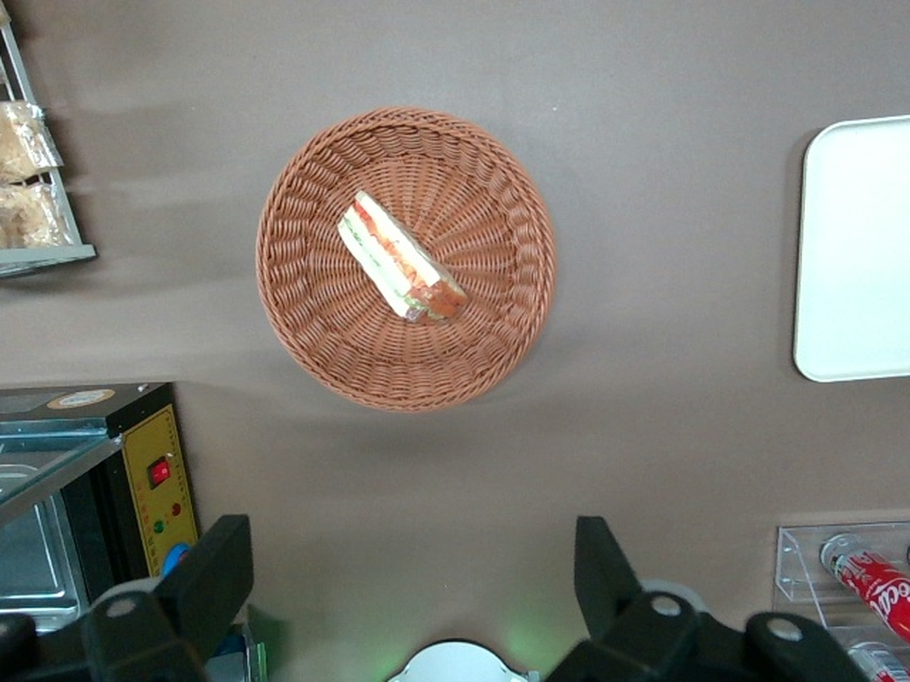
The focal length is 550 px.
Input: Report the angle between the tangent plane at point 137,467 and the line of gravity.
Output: Approx. 2°.
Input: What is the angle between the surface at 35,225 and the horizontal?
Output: Approx. 13°.
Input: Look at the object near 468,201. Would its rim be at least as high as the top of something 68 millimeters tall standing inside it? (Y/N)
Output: N.
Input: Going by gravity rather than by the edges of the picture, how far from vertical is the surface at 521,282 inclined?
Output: Approx. 38°.
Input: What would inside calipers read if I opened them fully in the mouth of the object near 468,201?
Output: Approx. 274 millimeters.
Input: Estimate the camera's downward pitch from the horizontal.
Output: Approx. 77°.
